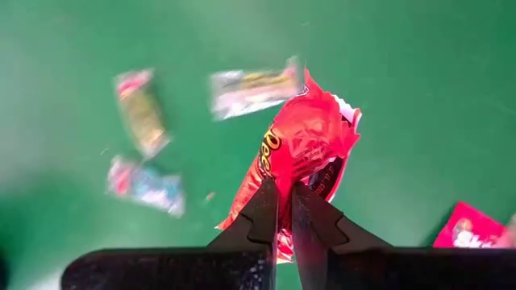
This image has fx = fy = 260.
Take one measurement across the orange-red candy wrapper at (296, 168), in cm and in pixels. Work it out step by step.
True size: about 3.7 cm
Edge pixels: (260, 147), (335, 191)
Apparent size = sqrt((335 - 260)^2 + (191 - 147)^2) = 87 px
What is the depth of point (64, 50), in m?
0.220
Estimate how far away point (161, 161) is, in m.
0.231
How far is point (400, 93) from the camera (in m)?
0.209
